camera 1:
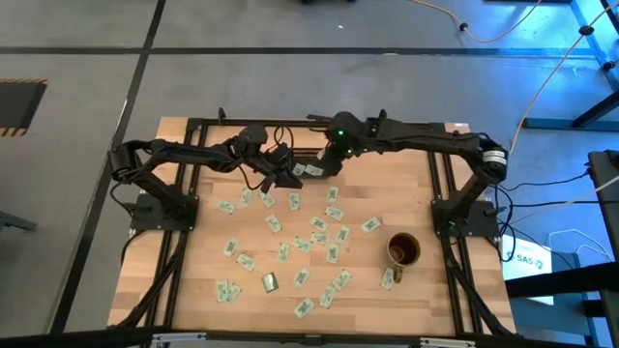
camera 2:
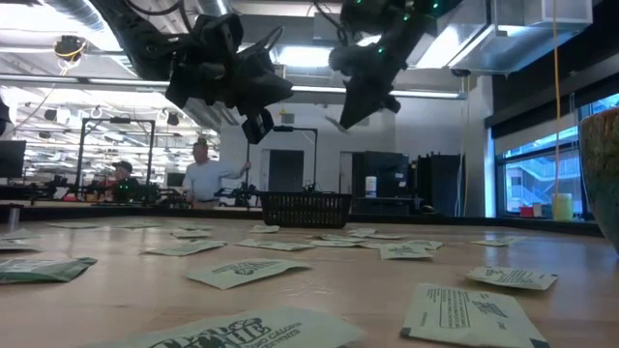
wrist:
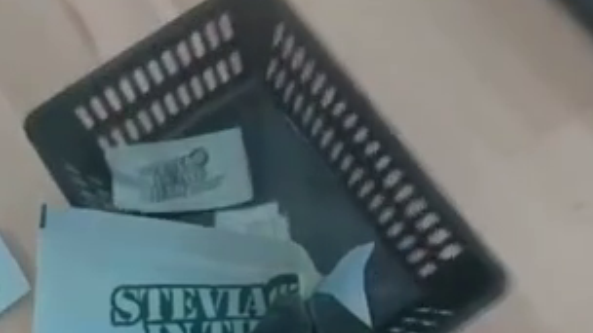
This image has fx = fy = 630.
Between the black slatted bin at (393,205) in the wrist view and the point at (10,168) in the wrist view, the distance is 17.5 centimetres.
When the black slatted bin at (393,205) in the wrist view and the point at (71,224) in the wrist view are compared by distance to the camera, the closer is the point at (71,224) in the wrist view.
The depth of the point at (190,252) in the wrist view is 10.2 centimetres.
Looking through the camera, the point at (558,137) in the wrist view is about 29.6 centimetres away.
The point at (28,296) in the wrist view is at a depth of 26.7 centimetres.
